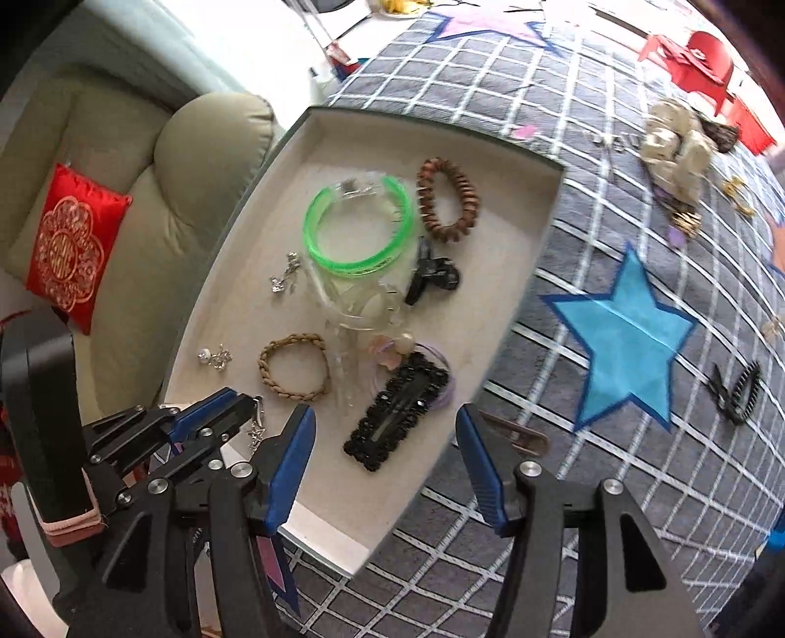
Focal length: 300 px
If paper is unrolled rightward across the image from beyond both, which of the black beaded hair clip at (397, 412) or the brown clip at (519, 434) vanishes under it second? The brown clip.
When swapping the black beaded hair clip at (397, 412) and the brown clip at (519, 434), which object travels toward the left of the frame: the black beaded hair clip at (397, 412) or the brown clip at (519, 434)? The brown clip.
